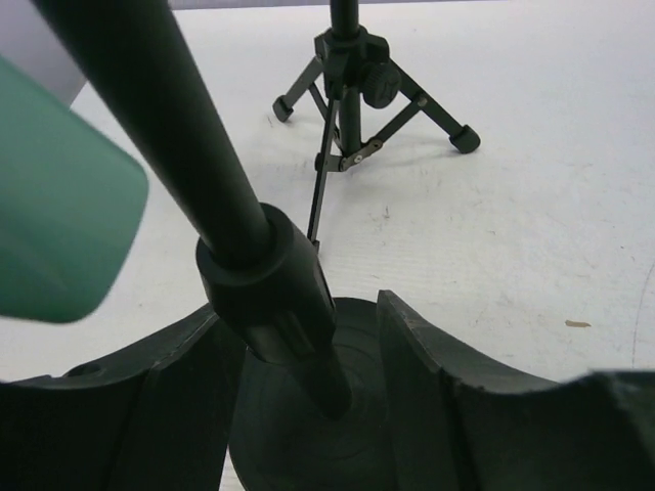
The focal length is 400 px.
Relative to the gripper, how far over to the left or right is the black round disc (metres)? Looks like 0.013 meters left.
